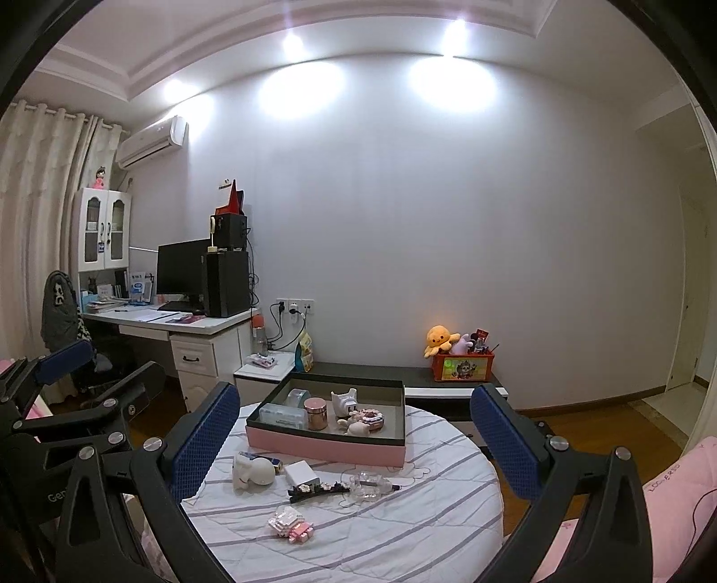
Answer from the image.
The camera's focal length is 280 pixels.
the pink box at (327,442) distance from lens ... 15.8 inches
lens-to-black hair clip at (316,491) distance ... 12.6 inches
foreground pick, the surface at (238,210) vs the round striped table at (426,529) ... the round striped table at (426,529)
